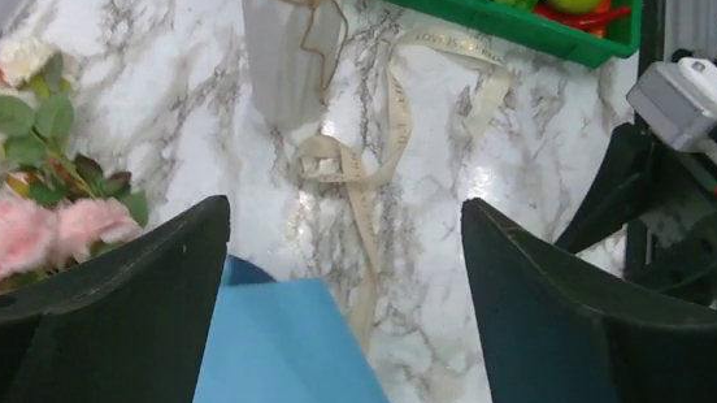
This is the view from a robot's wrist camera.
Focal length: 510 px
Along the direction of approach, how far does the beige printed ribbon located at x=394, y=105 lie ahead of the tips (centimeters)?
30.9 centimetres.
lateral delta fingertips to the beige printed ribbon located at x=394, y=105
Give it in centimeters.
Right: 3.9 centimetres.
